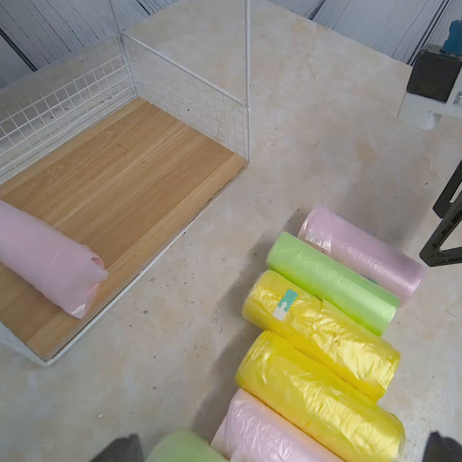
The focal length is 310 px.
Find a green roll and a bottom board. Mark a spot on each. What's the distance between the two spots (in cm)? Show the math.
Green roll: at (296, 260), depth ≈ 29.2 cm
Bottom board: at (122, 187), depth ≈ 35.2 cm
Difference across the image ≈ 20.8 cm
Depth difference = 35.2 - 29.2 = 6.0 cm
Total distance = √(difference across the image² + depth difference²) = √(20.8² + 6.0²) = 21.6 cm
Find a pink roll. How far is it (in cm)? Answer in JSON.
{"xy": [57, 264], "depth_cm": 25.7}
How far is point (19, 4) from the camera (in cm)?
40.7
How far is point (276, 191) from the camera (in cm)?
38.7
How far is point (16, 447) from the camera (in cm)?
24.1
